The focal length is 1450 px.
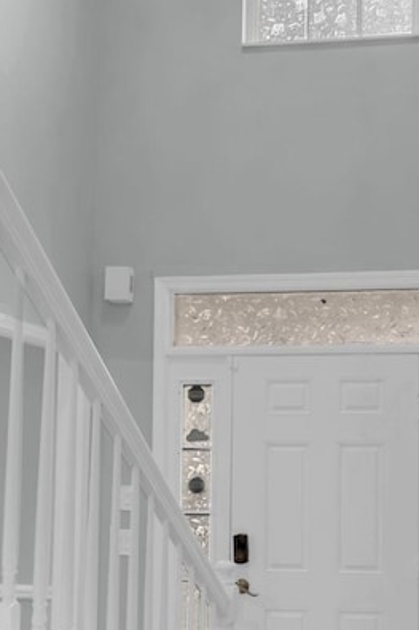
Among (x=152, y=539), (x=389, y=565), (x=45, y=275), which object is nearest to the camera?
(x=45, y=275)

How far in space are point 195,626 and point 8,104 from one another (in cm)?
228

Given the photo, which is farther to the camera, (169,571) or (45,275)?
(169,571)

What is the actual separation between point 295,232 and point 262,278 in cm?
26

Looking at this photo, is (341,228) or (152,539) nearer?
(152,539)

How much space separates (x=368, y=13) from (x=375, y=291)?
4.33 ft

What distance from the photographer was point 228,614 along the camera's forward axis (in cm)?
464

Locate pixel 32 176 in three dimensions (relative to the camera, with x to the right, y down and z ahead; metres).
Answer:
(-0.73, -0.57, 5.98)

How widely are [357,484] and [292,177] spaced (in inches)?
55.6

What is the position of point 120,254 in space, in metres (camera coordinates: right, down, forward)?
(-0.42, -0.29, 6.84)

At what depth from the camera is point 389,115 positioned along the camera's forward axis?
655cm

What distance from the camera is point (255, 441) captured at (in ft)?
21.9

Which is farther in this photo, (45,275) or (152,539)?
(152,539)

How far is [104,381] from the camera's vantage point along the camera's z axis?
3.29 m

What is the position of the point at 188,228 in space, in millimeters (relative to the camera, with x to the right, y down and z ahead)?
(-97, -402, 6756)

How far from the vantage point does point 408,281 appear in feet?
21.3

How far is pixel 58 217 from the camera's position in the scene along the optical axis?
6.33 metres

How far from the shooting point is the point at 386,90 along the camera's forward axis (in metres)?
6.57

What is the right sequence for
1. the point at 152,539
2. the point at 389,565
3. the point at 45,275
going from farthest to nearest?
the point at 389,565 → the point at 152,539 → the point at 45,275

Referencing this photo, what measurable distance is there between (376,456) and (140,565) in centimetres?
117

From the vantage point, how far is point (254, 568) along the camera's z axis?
21.7 ft

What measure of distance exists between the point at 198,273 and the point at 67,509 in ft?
11.9

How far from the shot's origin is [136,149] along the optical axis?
6.84 metres
